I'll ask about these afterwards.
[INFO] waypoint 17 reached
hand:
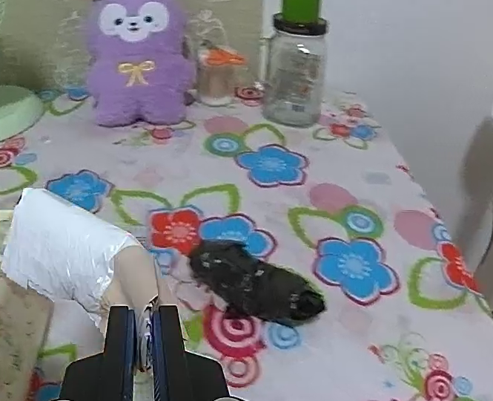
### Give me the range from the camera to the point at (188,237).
41.5 centimetres

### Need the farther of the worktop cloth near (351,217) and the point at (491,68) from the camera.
the point at (491,68)

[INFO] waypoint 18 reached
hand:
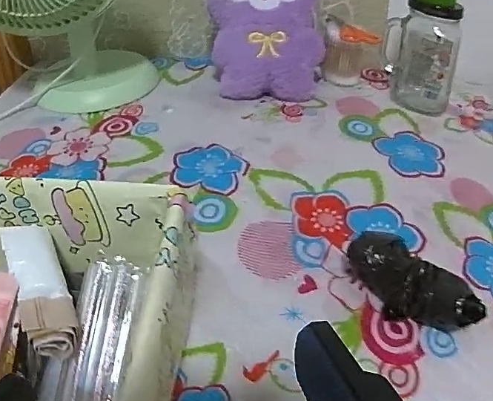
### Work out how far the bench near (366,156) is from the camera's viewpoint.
46.9 centimetres

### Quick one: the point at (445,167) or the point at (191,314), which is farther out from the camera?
the point at (445,167)

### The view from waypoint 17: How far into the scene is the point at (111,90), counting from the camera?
55.5 centimetres

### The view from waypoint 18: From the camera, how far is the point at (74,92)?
52.8 centimetres

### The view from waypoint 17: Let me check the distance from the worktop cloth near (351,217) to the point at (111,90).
33.4 centimetres

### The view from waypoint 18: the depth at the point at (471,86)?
64.5 centimetres

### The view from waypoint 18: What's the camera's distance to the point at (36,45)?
65.8 centimetres

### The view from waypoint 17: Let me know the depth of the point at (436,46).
71.7 centimetres

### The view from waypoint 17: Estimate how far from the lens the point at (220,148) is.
55.0 centimetres

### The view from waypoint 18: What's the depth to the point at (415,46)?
51.1 centimetres

